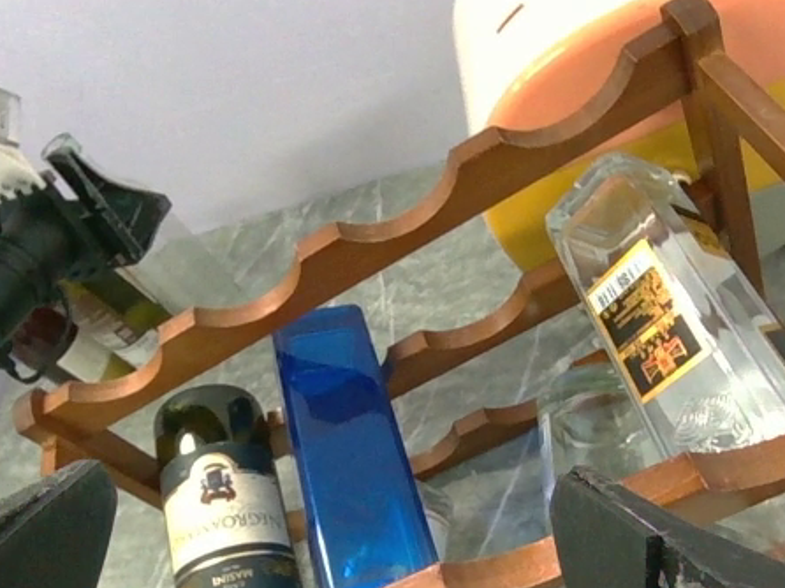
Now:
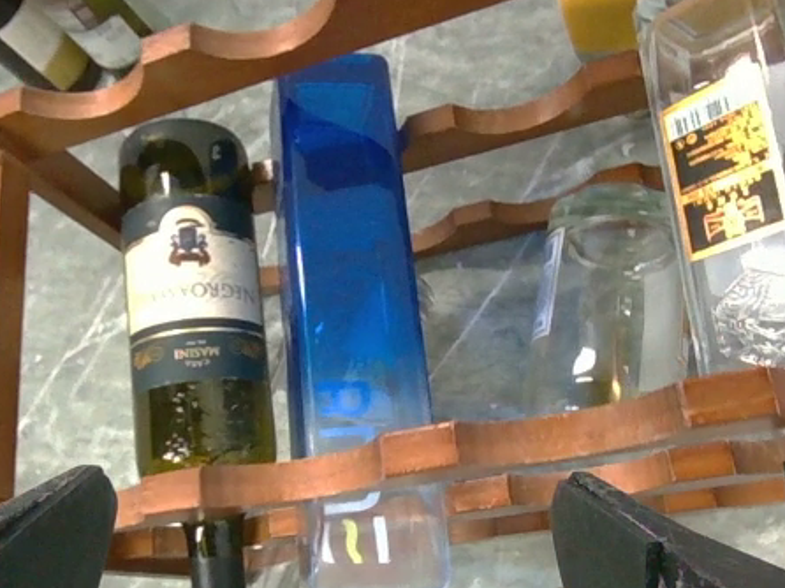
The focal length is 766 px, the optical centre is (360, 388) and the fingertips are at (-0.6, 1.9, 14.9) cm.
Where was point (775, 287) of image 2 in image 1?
[715, 405]
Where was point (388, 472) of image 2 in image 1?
out of view
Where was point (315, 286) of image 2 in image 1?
[326, 495]
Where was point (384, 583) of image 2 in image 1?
out of view
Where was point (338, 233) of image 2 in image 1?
[340, 449]
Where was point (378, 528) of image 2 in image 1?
out of view
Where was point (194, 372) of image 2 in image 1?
out of view
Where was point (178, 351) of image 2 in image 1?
[216, 578]
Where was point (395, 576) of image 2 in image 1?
out of view
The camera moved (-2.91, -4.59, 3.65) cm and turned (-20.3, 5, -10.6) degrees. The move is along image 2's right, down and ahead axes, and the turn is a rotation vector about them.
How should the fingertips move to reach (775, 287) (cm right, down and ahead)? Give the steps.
Same point in image 1: (715, 405)
Lens distortion: small
Without the rotation = (715, 405) rotated by (20.3, -5, 10.6) degrees = (665, 191)
Disparity in x = 665 - 775 = -110 px
Pixels from centre = 665 - 360 = 305 px
Depth = (focal length * move right - pixels from centre * move ahead) / disparity = (766 * (-2.91) - 305 * 3.65) / (-110) = (-2229.06 - 1113.25) / (-110) = -3342.31 / (-110) = 30.4 cm
Right of the camera = (x - centre x) * depth / focal length = (775 - 360) * 30.4 / 766 = 16.5 cm
Down from the camera = (y - centre y) * depth / focal length = (287 - 388) * 30.4 / 766 = -4.0 cm
From the fingertips = (right, down, depth) - fingertips = (16.5, -4.0, 30.4) - (-0.6, 1.9, 14.9) = (17.1, -5.9, 15.5) cm
If I closed now, would that point be between the fingertips? no
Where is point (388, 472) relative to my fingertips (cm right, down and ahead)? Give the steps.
Same point in image 1: out of view, so can't triangulate
Depth ~ 25.3 cm
Right of the camera = (x - centre x) * depth / focal length = (388 - 360) * 25.3 / 766 = 0.9 cm
Down from the camera = (y - centre y) * depth / focal length = (472 - 388) * 25.3 / 766 = 2.8 cm
From the fingertips = (right, down, depth) - fingertips = (0.9, 2.8, 25.3) - (-0.6, 1.9, 14.9) = (1.5, 0.9, 10.4) cm
If I closed now, would that point be between the fingertips? no
